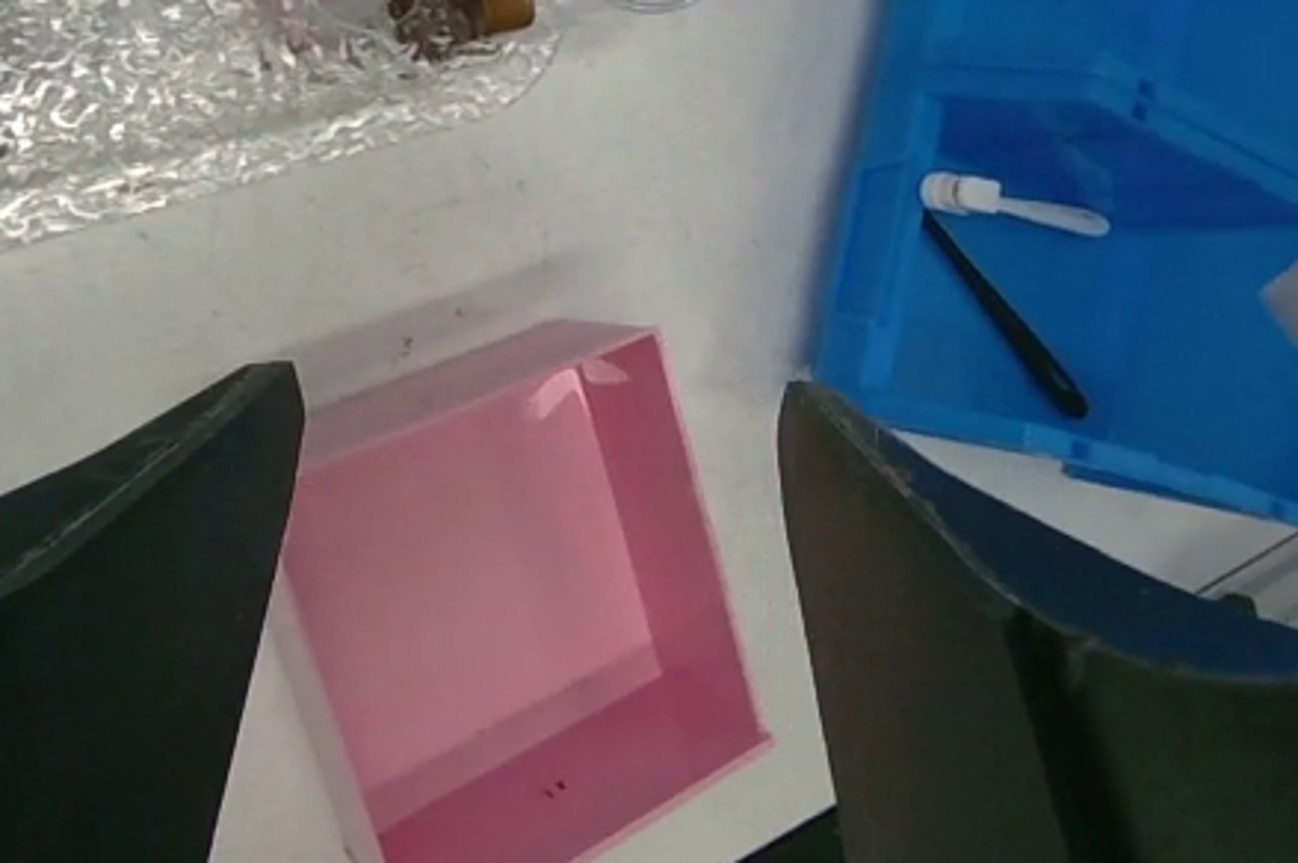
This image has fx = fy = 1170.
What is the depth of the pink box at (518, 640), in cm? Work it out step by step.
Actual size: about 18.1 cm
Edges: (428, 370), (590, 855)
Size in the image = sqrt((590 - 428)^2 + (855 - 370)^2) = 511 px
Depth = focal length * actual size / size in the image = 1170 * 18.1 / 511 = 41.4 cm
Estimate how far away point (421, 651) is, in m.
0.443
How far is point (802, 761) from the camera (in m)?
0.534
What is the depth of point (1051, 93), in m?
0.465
